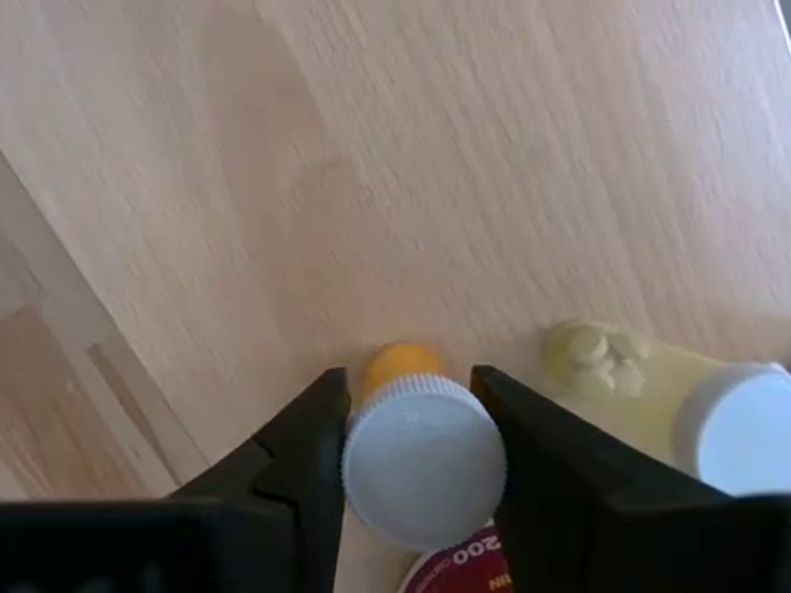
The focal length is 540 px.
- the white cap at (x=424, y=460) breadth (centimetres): 2.5
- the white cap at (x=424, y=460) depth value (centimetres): 8.0
